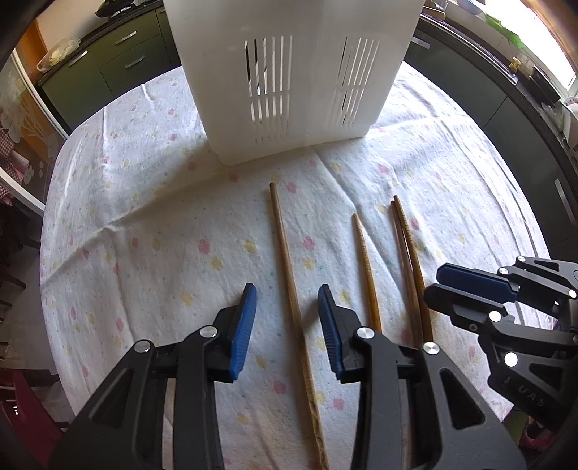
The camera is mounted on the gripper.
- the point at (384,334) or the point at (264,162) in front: point at (384,334)
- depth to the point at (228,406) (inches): 4
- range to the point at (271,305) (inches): 5
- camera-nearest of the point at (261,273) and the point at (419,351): point at (419,351)
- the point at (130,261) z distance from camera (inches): 5
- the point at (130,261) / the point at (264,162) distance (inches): 5
